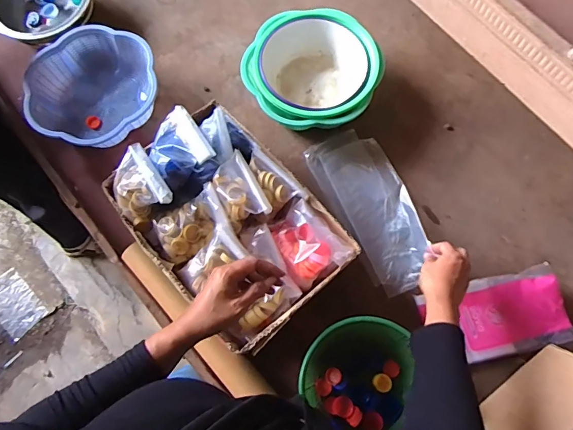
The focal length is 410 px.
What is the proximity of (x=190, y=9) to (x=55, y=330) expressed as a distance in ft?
3.796

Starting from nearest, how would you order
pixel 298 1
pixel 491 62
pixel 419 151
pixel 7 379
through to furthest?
pixel 491 62, pixel 419 151, pixel 298 1, pixel 7 379

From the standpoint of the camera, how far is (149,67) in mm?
784

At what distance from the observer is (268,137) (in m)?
0.837

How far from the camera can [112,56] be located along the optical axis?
0.849 metres

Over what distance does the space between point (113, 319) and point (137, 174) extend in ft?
3.143

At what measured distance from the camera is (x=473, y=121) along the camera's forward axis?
83.5 centimetres

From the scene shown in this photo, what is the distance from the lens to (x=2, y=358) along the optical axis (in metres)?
1.344

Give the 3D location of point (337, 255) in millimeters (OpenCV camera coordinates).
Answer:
(80, 63, 643)

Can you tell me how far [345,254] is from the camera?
2.100 feet

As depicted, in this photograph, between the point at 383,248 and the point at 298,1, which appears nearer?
the point at 383,248

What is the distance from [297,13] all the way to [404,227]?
1.533 ft

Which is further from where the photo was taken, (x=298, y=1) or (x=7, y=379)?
(x=7, y=379)

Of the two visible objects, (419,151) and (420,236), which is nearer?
(420,236)

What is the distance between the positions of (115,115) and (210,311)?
1.814 feet

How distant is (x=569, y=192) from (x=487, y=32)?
0.506 meters

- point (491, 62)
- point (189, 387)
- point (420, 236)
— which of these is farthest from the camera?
point (420, 236)

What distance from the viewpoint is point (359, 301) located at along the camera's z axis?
0.743 meters

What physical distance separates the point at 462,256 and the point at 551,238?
0.243m

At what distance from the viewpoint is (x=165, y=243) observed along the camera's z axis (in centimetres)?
64.9

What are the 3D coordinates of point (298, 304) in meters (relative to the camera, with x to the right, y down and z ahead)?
(0.018, 0.136, 0.621)

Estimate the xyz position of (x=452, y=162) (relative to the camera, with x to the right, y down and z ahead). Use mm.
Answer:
(317, -100, 802)

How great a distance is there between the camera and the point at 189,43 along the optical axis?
0.900 metres
